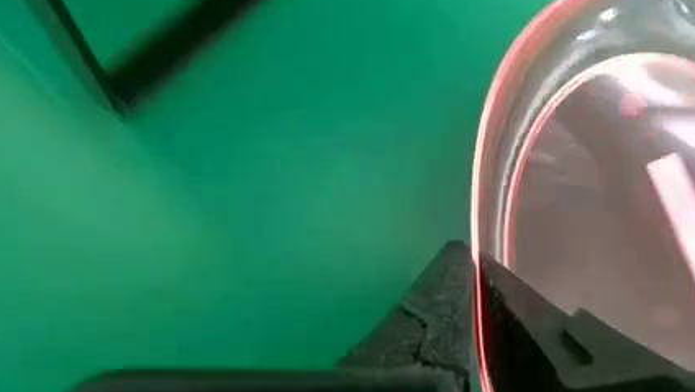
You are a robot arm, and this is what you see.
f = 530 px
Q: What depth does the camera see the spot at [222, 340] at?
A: 4.3 inches
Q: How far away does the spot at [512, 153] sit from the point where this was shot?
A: 5.0 inches
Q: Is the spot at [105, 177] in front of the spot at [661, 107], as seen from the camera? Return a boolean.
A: True
